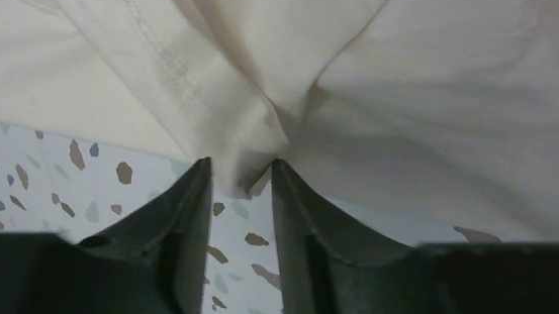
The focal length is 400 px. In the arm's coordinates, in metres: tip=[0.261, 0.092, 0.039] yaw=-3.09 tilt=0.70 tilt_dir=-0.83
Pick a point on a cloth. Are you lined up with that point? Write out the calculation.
Cloth: pixel (356, 22)
Going straight down, the gripper lands at: (247, 162)
Offset right in the picture ≈ 0.032 m
Offset up in the picture ≈ 0.052 m
Picture right, in the arm's axes = (cos(yaw), sin(yaw)) = (cos(-3.09), sin(-3.09)) = (-0.999, -0.052)
Picture up, in the arm's axes = (-sin(yaw), cos(yaw)) = (0.052, -0.999)
Move = offset right · picture right + offset up · picture up = 0.032 · (-0.999, -0.052) + 0.052 · (0.052, -0.999) = (-0.029, -0.054) m
New position = tip + move = (0.261, 0.092) + (-0.029, -0.054) = (0.232, 0.038) m
Length of the move = √((-0.029)² + (-0.054)²) = 0.061 m
Lined up (within 0.02 m)? 0.061 ≥ 0.02, so no
